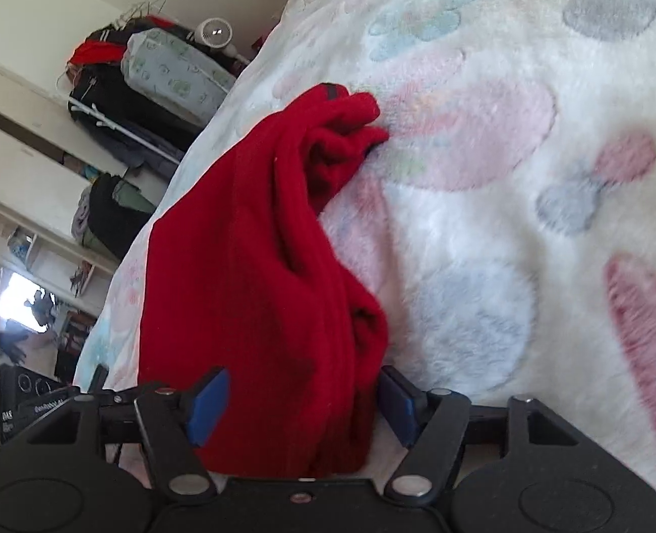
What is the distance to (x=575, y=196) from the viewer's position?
0.413ft

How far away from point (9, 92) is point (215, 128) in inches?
84.45

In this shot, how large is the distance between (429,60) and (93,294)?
2974mm

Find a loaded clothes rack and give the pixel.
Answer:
[133,90]

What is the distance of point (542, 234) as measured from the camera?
0.13 meters

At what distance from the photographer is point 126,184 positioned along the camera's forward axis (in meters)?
1.76

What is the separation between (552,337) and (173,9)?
291.7 centimetres

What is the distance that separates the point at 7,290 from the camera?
125.63 inches

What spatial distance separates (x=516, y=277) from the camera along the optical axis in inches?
5.12

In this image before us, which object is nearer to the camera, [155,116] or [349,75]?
[349,75]

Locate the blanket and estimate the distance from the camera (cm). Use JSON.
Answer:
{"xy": [526, 190], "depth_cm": 14.4}

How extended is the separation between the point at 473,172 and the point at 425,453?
14.3 cm

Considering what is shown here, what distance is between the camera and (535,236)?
13.2cm

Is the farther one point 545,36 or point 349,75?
point 349,75

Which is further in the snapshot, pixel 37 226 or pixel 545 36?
pixel 37 226

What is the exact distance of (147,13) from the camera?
187.5cm

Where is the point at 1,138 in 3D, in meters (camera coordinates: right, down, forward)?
(-1.990, -0.839, 1.521)

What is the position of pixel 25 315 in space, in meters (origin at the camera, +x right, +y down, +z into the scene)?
(-3.506, 0.538, 3.225)

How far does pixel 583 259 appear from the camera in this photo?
0.11 m
